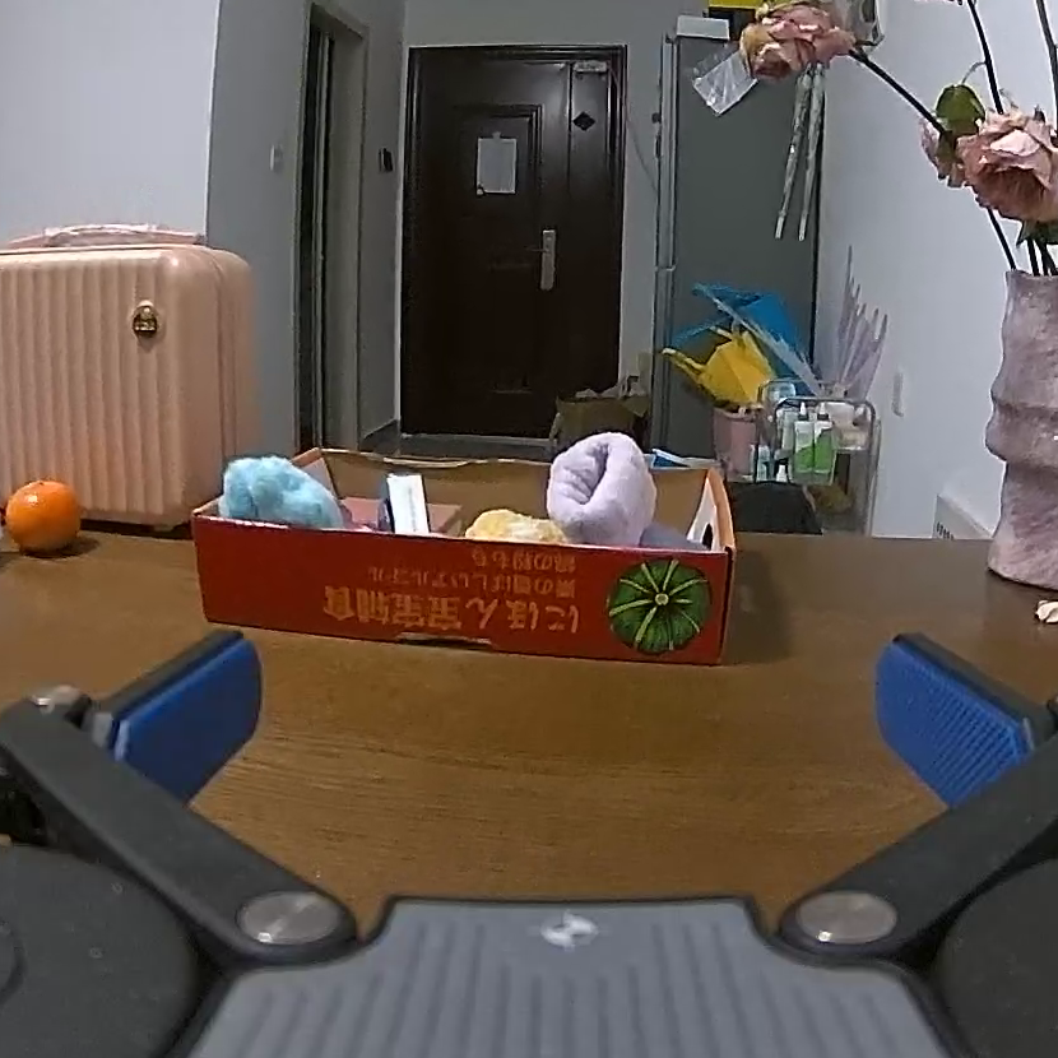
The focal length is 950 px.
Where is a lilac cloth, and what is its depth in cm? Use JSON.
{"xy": [602, 483], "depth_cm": 56.7}
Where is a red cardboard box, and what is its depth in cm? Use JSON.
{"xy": [375, 586], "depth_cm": 54.4}
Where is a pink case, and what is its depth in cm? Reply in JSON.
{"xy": [84, 356], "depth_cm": 70.7}
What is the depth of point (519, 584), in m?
0.53
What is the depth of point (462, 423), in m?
5.16
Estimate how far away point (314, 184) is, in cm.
399.0
